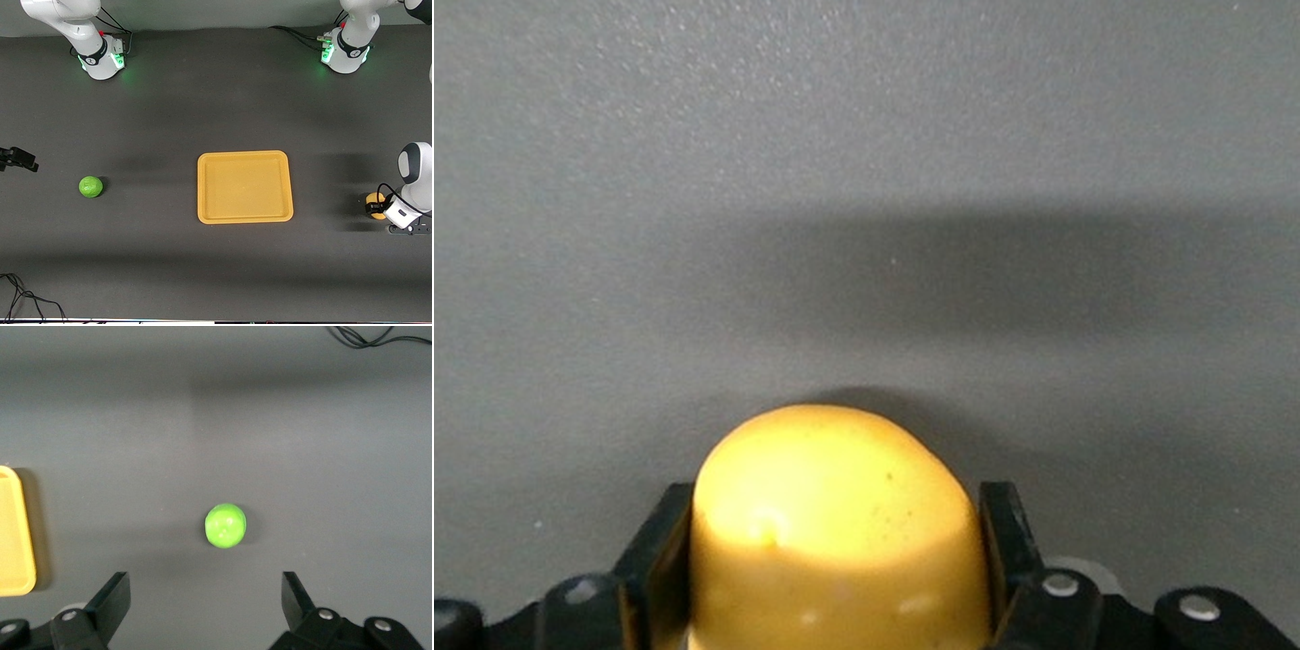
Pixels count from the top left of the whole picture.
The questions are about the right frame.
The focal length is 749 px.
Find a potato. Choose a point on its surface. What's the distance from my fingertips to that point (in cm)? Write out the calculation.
Where the fingertips would meet: pixel (843, 551), depth ≈ 16.4 cm
Potato: pixel (830, 560), depth ≈ 12.5 cm
Ahead = object depth - fingertip depth = 12.5 - 16.4 = -3.9 cm
Right of the fingertips ≈ 0.0 cm
Down from the fingertips ≈ -1.3 cm
Total distance = sqrt(ahead^2 + right^2 + down^2) = sqrt((-3.9)^2 + 0.0^2 + (-1.3)^2) = 4.1 cm
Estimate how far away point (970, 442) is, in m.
0.17
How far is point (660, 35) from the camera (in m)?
0.16
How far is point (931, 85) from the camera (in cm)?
15.8
